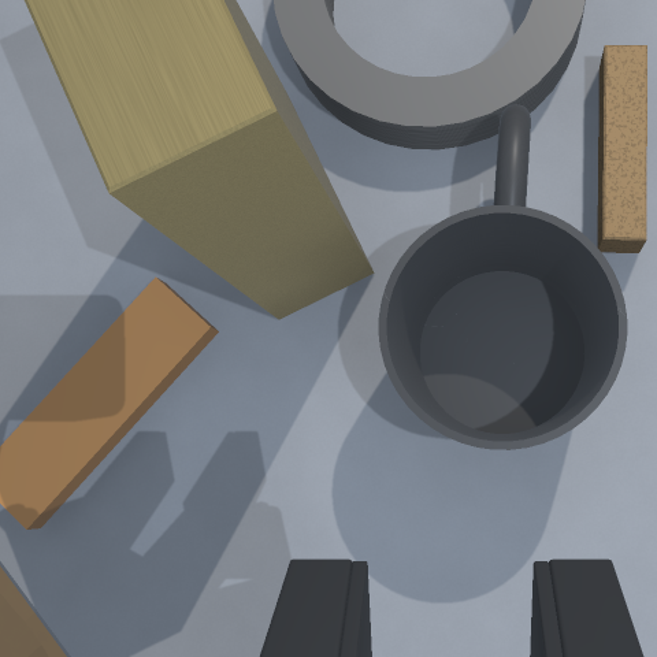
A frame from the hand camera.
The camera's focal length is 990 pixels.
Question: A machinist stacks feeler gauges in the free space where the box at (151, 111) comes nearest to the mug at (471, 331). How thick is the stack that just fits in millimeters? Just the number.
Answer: 18

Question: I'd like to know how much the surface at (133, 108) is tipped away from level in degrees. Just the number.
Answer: 0

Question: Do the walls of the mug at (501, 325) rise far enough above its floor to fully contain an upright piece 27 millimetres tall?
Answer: yep

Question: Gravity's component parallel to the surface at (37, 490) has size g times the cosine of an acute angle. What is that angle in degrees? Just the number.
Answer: 90

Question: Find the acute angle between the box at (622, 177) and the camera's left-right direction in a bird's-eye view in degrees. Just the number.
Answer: 87

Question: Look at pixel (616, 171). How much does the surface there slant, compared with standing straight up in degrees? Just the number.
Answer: 90

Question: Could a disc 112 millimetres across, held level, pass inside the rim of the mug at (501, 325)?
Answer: nope

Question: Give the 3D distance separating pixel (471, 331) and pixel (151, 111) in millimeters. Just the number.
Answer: 167

